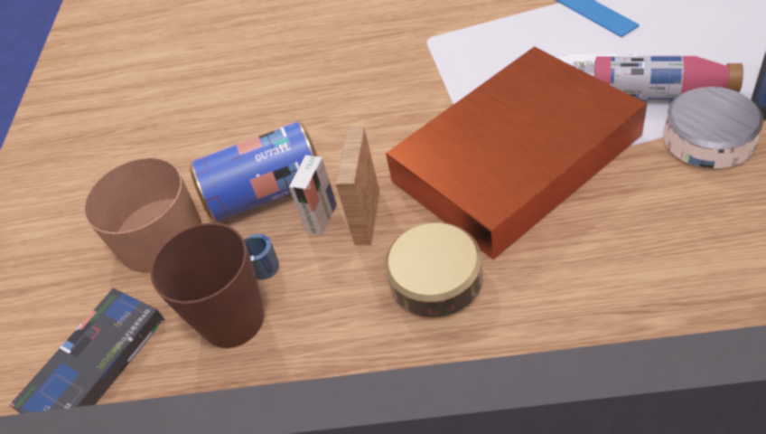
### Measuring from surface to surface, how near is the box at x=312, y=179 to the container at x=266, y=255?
approximately 3.8cm

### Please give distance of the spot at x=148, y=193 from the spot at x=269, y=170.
approximately 14.6cm

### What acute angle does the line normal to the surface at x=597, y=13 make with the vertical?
approximately 0°

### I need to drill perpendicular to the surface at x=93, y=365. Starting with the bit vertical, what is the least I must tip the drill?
approximately 0°

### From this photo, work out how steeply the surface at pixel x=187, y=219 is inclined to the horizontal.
approximately 87°

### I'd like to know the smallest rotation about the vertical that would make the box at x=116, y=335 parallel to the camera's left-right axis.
approximately 60°

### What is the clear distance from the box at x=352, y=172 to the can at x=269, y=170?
approximately 3.8cm

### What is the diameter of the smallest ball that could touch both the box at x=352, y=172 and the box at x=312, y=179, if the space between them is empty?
approximately 2.5cm

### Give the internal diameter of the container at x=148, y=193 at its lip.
approximately 9.4cm

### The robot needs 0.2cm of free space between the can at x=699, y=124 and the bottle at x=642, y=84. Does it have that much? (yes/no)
yes

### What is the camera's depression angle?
approximately 49°

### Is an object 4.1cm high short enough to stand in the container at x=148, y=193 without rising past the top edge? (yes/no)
yes

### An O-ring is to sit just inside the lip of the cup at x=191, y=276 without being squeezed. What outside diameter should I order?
approximately 7.8cm

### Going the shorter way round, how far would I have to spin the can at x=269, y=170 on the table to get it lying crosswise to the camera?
approximately 21°

